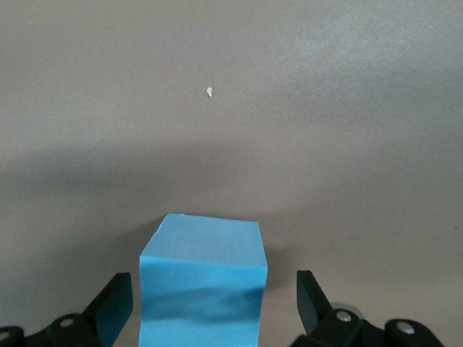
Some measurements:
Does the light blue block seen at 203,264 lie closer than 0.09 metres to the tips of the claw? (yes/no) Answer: yes
